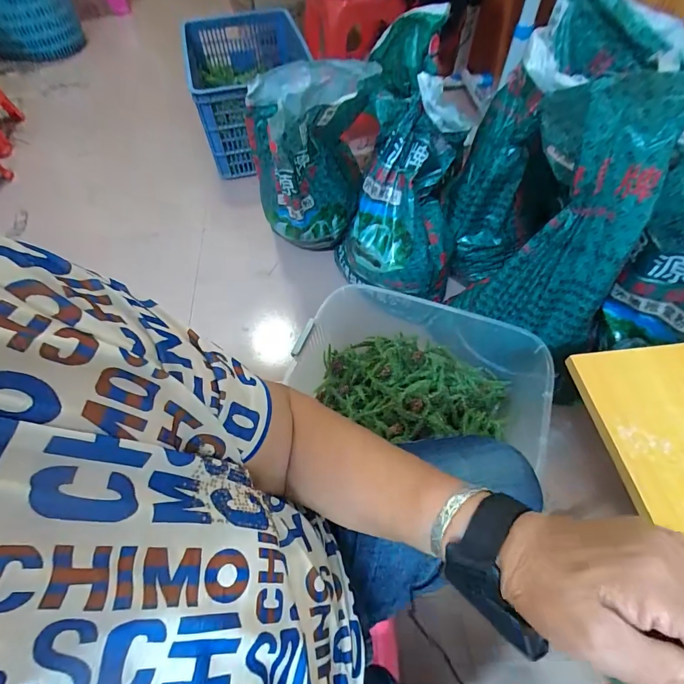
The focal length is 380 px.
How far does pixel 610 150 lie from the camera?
0.511 metres

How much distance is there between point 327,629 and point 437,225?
0.839m

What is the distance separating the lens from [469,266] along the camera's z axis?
3.317 feet

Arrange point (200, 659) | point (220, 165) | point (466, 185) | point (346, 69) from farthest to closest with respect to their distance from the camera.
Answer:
point (220, 165), point (466, 185), point (346, 69), point (200, 659)

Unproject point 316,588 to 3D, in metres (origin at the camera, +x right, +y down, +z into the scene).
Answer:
(-0.019, 0.183, 0.283)

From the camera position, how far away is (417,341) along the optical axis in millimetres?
860

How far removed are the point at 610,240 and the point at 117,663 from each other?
0.728 meters

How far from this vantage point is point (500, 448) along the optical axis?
444mm

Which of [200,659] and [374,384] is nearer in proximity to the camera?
[200,659]

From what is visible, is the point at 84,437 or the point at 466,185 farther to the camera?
the point at 466,185

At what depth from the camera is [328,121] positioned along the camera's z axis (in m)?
0.836

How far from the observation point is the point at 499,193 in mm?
852

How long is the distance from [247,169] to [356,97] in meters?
0.747

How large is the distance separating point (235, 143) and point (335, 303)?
69.5cm

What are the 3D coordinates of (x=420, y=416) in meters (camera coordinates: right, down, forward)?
(0.148, 0.140, 0.718)

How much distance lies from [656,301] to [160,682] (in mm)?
877

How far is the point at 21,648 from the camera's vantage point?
0.141 m

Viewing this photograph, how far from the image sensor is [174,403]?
0.205 meters

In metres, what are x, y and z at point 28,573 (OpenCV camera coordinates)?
(-0.118, 0.087, 0.143)

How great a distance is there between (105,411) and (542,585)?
0.759 feet

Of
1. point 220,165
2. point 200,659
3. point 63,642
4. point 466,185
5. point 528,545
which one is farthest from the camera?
point 220,165

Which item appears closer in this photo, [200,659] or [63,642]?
[63,642]

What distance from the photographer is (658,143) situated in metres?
0.494
